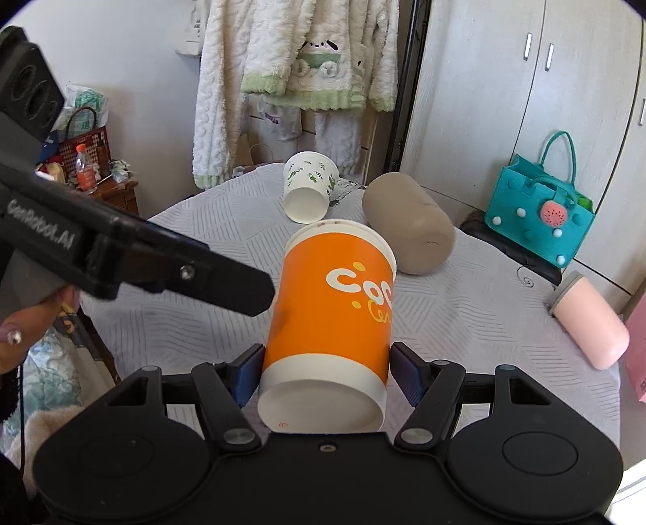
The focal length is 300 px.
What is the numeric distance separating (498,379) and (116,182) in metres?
1.144

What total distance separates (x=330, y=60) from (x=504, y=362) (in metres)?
0.748

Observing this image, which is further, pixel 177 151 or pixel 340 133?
pixel 177 151

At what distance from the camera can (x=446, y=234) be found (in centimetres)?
27.4

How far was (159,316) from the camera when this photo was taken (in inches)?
9.01

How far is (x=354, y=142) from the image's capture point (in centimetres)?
104.0

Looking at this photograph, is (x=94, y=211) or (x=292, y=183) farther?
(x=292, y=183)

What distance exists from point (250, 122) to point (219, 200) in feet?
4.214

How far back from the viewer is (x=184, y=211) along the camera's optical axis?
13.77 inches

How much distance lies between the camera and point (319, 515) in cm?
3.7

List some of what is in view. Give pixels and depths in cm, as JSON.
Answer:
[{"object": "orange cup", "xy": [335, 307], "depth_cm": 13.5}, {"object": "table", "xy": [464, 307], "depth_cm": 28.3}]

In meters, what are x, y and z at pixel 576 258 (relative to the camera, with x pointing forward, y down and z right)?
(0.781, -0.084, 0.878)

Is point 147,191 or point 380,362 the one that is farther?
point 147,191

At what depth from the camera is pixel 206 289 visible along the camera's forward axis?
10.0cm

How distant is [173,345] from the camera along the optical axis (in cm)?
21.1

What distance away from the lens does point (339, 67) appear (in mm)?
625

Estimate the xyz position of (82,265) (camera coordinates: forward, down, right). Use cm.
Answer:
(6.6, -0.5, -7.1)

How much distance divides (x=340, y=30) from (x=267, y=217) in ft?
1.947
